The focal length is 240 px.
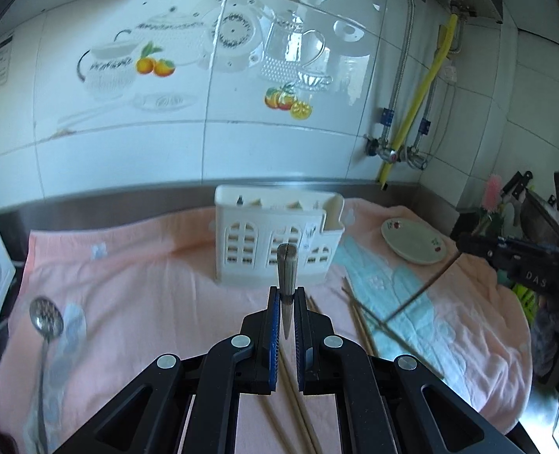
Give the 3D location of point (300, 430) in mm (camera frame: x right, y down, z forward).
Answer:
(20, 222, 192)

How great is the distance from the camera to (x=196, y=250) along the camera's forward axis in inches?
16.55

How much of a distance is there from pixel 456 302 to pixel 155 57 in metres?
0.72

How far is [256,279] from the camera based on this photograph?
36.8 centimetres

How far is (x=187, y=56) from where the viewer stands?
0.29 m

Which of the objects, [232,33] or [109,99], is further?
[232,33]

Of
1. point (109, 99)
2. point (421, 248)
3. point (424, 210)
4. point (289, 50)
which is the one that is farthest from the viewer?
point (424, 210)

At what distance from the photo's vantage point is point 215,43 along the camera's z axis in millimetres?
291

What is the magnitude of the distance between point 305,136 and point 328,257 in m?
0.24

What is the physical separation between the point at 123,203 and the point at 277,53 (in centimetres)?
36.9

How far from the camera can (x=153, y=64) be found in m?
0.27

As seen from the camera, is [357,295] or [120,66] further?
[357,295]

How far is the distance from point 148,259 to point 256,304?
0.20m

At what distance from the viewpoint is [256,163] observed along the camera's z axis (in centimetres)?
44.8

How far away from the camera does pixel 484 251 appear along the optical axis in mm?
160

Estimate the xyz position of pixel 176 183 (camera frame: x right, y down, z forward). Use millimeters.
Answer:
(-181, -77, 394)

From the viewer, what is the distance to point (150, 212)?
0.38 meters

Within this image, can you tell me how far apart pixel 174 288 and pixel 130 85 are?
1.080ft

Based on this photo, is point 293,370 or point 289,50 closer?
point 293,370

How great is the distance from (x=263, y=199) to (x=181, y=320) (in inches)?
8.42

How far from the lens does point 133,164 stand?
34.7cm

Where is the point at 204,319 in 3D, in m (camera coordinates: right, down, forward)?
(-0.104, 0.127, 0.305)

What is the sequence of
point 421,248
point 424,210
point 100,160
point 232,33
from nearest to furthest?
point 232,33 → point 100,160 → point 421,248 → point 424,210
